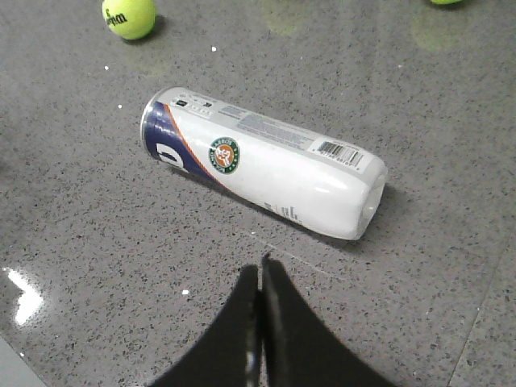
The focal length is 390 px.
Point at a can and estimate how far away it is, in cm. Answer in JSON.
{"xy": [318, 181], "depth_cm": 26.9}
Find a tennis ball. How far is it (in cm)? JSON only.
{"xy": [130, 18], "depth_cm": 49.4}
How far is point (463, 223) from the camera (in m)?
0.30
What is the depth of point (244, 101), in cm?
43.5
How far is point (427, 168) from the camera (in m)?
0.34
